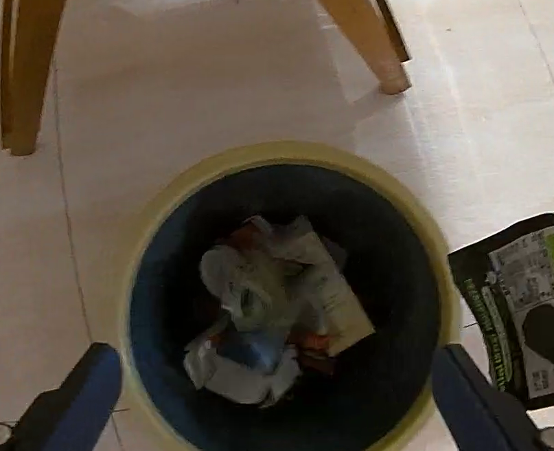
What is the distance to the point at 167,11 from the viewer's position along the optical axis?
527mm

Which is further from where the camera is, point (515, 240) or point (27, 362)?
point (27, 362)

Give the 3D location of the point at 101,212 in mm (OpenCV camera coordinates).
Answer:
(-217, -17, 494)

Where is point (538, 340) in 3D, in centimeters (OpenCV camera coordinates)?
(9.7, 4.2, 13.0)

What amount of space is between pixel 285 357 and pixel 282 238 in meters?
0.113

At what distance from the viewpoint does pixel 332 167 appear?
0.278 meters

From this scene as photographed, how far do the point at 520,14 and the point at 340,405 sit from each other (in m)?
0.686

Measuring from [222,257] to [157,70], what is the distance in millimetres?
283

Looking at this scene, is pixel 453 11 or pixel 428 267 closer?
pixel 428 267

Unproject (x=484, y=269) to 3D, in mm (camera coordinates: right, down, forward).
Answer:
(80, 16, 148)

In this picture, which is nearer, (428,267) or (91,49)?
(428,267)

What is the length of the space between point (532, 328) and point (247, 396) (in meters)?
0.275

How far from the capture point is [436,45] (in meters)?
0.556

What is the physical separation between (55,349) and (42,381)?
52 mm

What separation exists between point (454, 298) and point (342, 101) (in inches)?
13.33

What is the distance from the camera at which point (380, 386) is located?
329 millimetres

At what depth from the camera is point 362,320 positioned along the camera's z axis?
376 mm

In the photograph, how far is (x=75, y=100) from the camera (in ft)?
1.653

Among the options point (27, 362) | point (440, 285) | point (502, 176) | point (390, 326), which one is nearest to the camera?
point (440, 285)

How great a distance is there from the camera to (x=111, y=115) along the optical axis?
506 mm

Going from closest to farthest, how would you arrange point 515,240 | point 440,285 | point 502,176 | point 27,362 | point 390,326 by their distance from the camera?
point 515,240
point 440,285
point 390,326
point 27,362
point 502,176

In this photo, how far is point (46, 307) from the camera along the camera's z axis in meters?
0.475

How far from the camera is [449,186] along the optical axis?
1.747 ft
